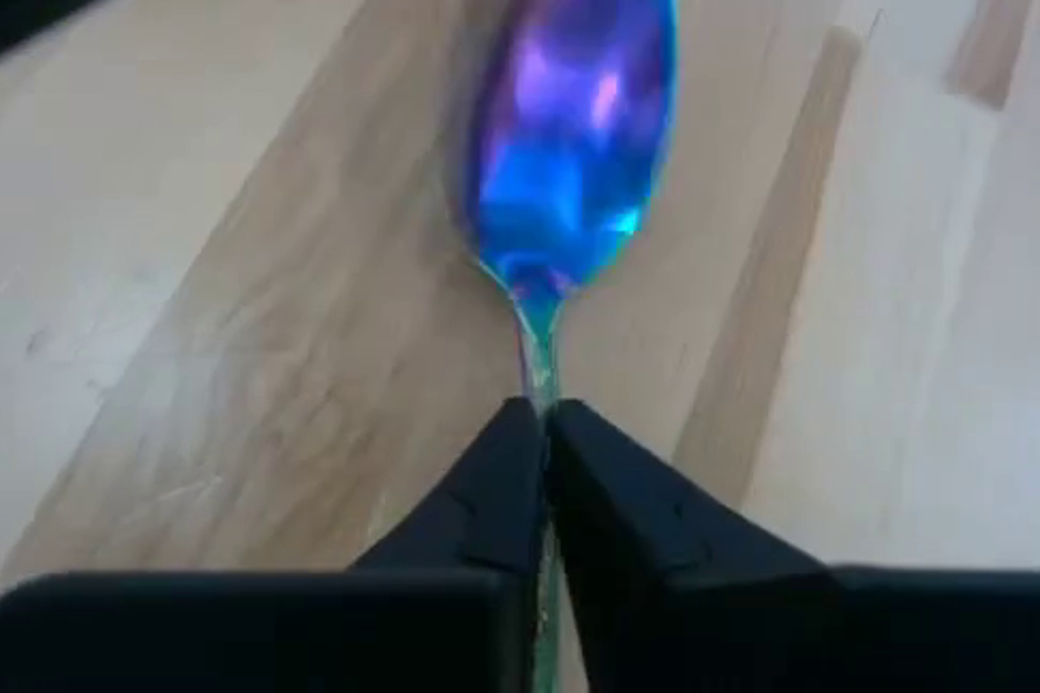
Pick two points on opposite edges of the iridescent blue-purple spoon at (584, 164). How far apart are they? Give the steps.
Real size ≈ 3.4 cm
Opposite edges: (471, 130), (653, 186)
Size in the image = sqrt((653 - 471)^2 + (186 - 130)^2) = 190 px
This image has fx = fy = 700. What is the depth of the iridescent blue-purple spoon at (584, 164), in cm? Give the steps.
Depth = focal length * real size / size in the image = 700 * 3.4 / 190 = 12.5 cm
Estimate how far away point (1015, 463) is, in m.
0.14
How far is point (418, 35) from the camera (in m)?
0.14
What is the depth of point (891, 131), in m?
0.16
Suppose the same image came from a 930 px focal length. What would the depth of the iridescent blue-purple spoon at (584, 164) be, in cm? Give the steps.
Depth = focal length * real size / size in the image = 930 * 3.4 / 190 = 16.6 cm
